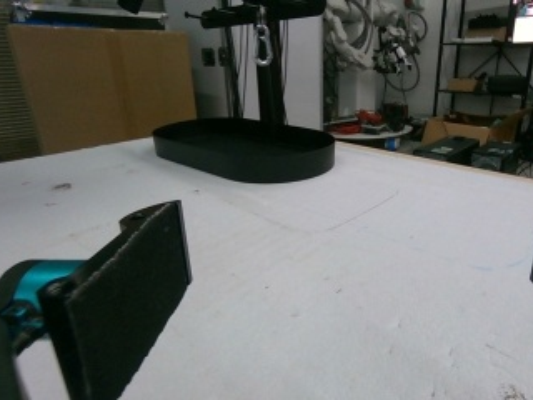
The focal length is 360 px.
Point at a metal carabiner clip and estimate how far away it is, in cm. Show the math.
Location: (260, 29)
Edges: (264, 25), (264, 65)
Size in pixels = 65 − 25 = 40 px
Physical size ≈ 5.0 cm
Distance from the camera = focal length × physical size ÷ size in pixels = 360 × 5.0 ÷ 40 = 45.0 cm
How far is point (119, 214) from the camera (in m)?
0.33
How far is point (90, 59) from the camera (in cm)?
161.8
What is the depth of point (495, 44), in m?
2.89
